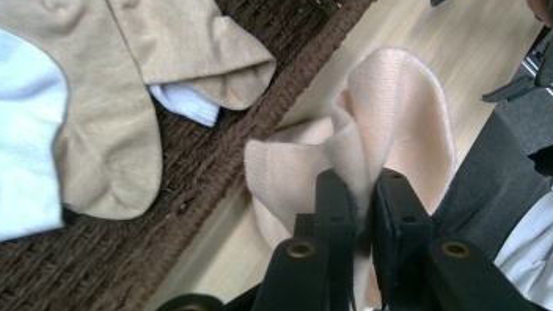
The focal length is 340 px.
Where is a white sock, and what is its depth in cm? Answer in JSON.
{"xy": [19, 134], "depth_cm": 20.1}
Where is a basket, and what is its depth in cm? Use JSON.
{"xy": [87, 261], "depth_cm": 22.1}
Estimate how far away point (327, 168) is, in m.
0.12
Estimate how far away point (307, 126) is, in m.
0.28
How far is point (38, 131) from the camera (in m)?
0.20
